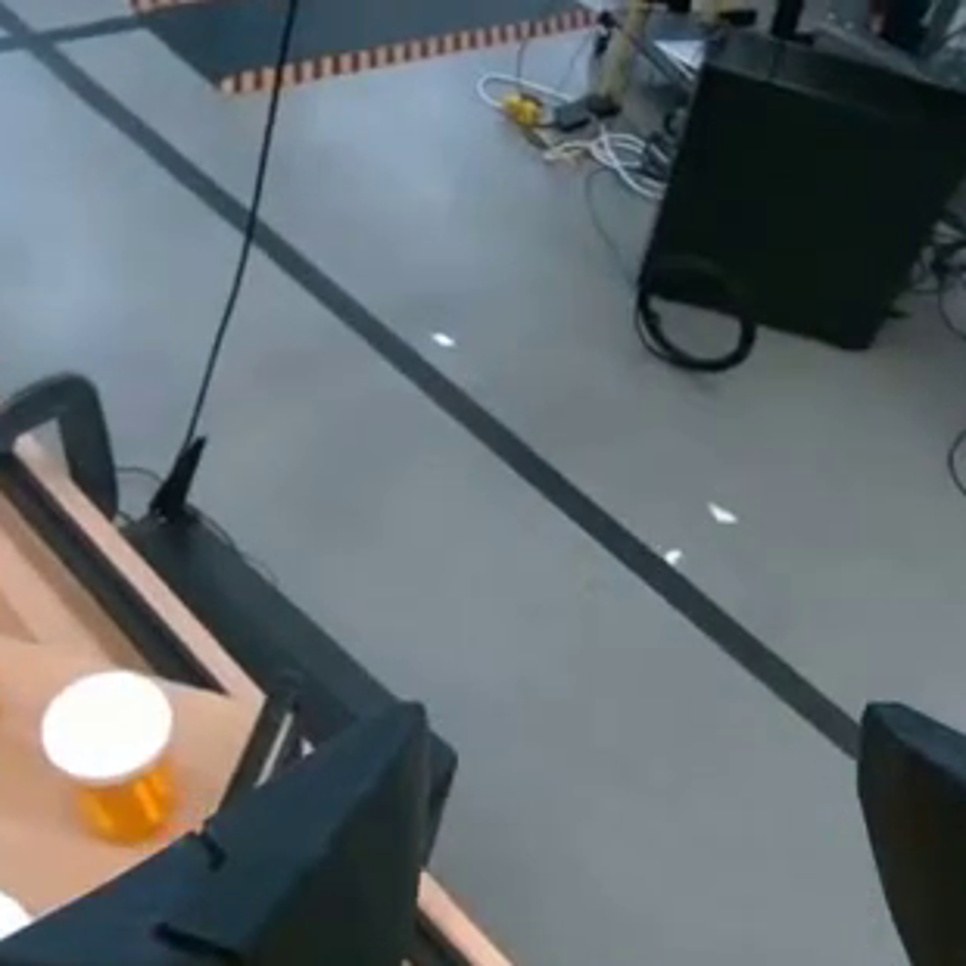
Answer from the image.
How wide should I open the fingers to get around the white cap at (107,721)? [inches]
1.7 inches
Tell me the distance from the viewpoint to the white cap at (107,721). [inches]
14.8 inches
